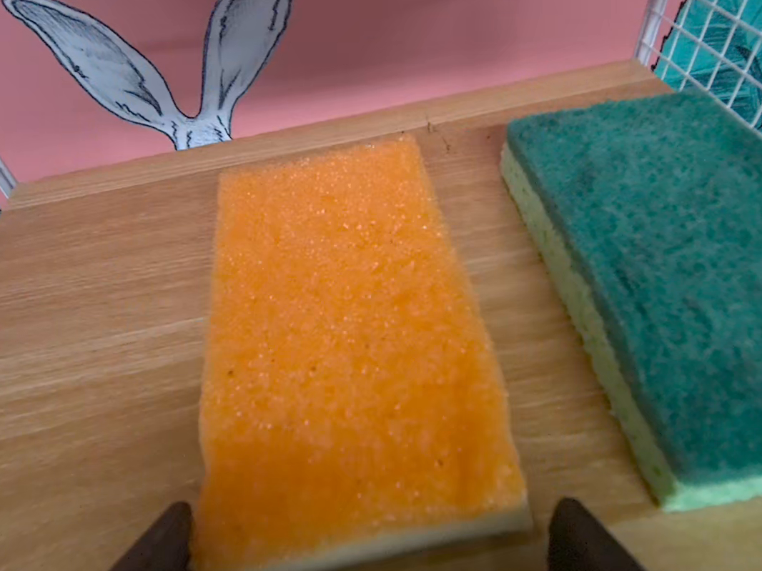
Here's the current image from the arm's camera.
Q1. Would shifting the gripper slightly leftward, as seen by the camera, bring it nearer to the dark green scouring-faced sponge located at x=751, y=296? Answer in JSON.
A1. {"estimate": "no"}

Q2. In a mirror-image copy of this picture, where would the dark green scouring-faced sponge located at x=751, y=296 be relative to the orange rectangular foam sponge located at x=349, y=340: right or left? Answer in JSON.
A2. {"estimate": "left"}

